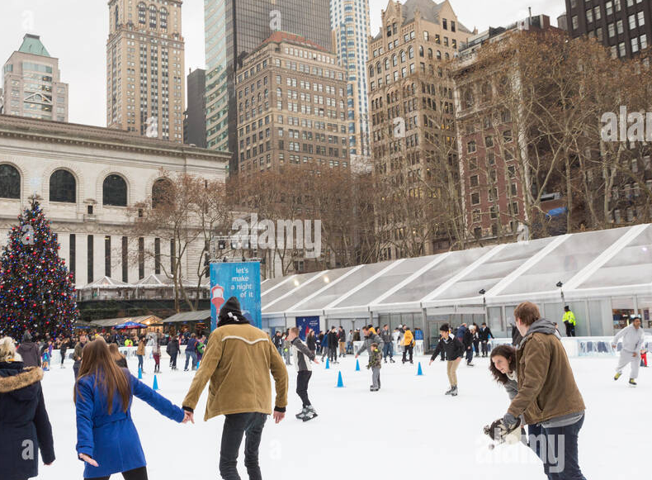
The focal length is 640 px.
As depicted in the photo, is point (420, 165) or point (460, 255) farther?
point (420, 165)

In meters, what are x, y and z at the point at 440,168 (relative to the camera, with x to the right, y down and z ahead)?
(7.61, -4.71, 43.81)

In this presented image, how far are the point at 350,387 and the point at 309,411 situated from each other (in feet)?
16.9

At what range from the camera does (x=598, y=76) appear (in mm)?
33770

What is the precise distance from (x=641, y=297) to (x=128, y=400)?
22.0 meters

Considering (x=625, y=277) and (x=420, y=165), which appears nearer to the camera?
(x=625, y=277)

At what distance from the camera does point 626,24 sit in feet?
247

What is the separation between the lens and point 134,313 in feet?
187

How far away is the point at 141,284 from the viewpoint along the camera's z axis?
5665cm

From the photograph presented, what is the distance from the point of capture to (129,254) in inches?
2561

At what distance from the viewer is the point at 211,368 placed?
4254 millimetres

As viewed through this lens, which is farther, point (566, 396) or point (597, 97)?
point (597, 97)

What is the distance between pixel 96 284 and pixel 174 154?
790 inches

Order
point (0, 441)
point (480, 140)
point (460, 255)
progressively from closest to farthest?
point (0, 441) → point (460, 255) → point (480, 140)

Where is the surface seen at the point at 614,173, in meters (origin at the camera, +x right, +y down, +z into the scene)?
(15.41, -3.48, 35.72)

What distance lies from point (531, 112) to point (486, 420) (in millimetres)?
28208

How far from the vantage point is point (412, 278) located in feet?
103

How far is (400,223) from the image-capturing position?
169 ft

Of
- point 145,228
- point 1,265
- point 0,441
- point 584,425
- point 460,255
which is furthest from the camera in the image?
point 145,228

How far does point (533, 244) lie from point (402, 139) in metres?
44.9

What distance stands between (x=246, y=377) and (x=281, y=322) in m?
32.1

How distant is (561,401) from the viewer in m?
4.08

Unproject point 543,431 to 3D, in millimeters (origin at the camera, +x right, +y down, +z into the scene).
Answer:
(1403, 1245, 4179)
